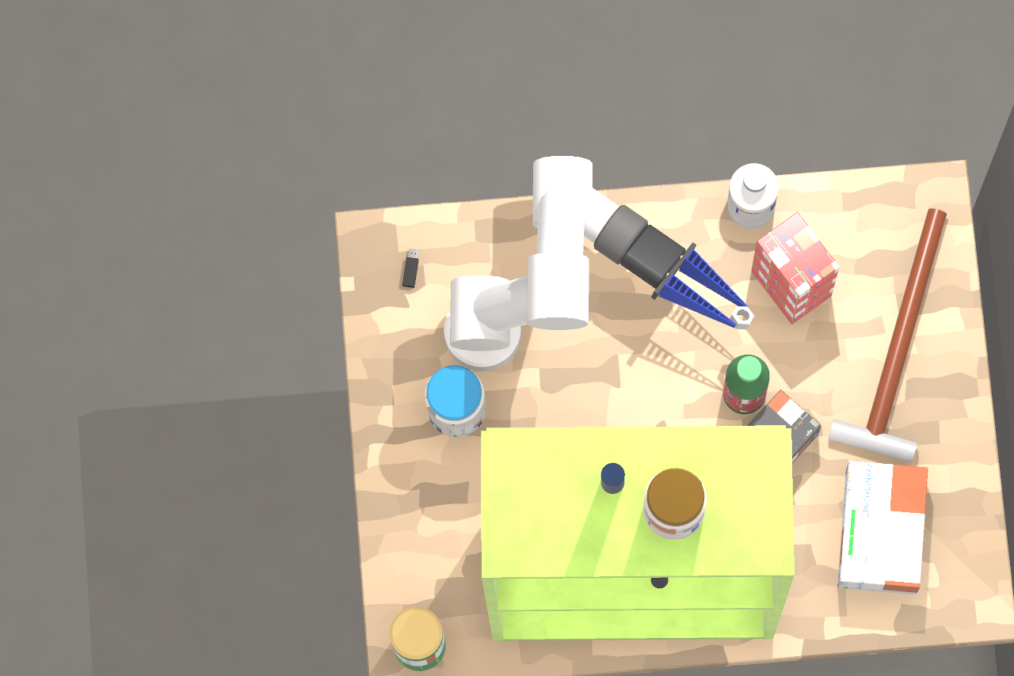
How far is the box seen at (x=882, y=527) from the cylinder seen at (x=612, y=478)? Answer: roughly 63 cm
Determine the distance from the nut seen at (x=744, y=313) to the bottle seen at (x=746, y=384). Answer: roughly 10 cm
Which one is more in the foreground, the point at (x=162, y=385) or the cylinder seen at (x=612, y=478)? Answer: the cylinder seen at (x=612, y=478)
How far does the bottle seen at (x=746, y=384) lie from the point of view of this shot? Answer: roughly 496 cm
